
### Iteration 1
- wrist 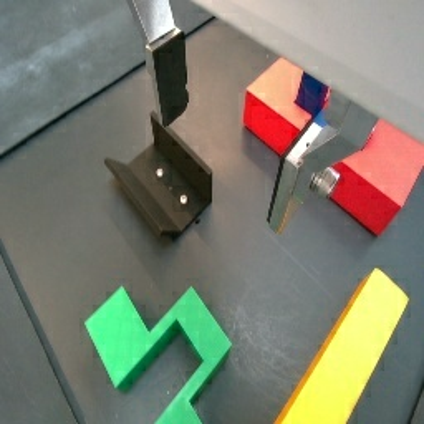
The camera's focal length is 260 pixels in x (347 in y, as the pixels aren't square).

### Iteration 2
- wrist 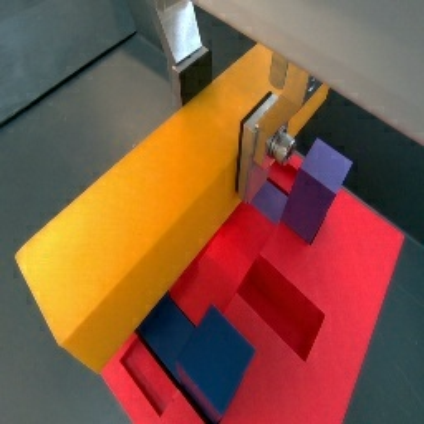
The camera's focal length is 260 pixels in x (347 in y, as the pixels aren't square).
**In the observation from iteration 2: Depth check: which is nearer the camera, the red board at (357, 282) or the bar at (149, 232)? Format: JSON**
{"result": "bar"}

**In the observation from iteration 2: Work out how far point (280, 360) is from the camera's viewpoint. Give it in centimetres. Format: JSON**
{"result_cm": 18.4}

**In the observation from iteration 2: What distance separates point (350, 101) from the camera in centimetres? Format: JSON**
{"result_cm": 27.6}

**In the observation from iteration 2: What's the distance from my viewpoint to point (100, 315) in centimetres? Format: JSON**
{"result_cm": 9.2}

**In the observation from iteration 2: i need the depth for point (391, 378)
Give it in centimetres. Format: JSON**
{"result_cm": 23.3}

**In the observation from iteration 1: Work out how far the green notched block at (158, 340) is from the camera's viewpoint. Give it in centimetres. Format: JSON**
{"result_cm": 25.2}

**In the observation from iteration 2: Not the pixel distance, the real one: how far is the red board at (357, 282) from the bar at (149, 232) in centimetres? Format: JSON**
{"result_cm": 18.8}

